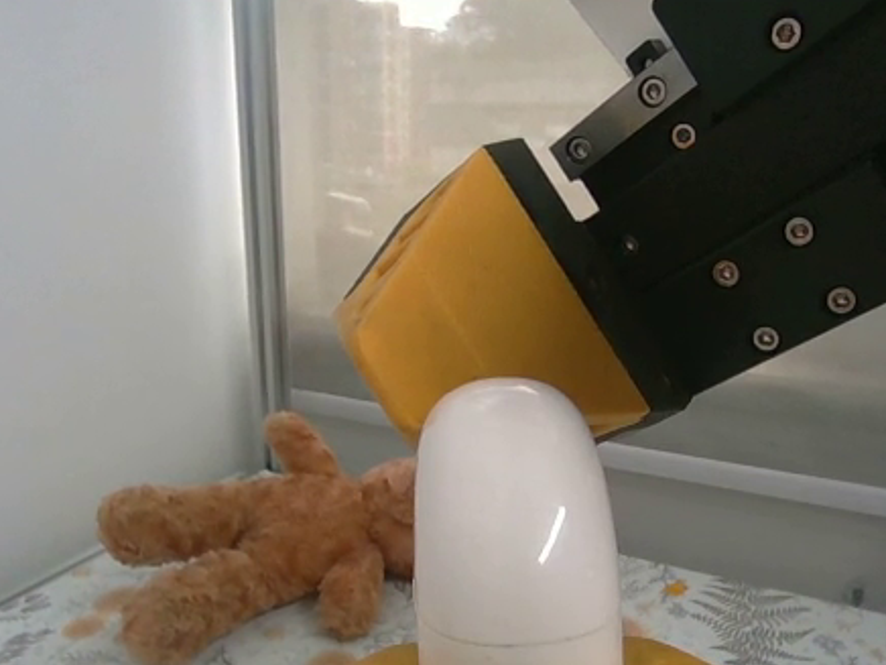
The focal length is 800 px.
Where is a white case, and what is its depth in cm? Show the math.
Position in the image: (517, 578)
Opposite edges: (416, 607), (619, 593)
Size in pixels = sqrt((619 - 416)^2 + (607 - 593)^2) = 203 px
Actual size: about 2.0 cm
Depth = focal length * actual size / size in pixels = 800 * 2.0 / 203 = 7.9 cm
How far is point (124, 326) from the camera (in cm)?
77.6
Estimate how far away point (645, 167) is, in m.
0.17
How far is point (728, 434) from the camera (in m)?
0.81
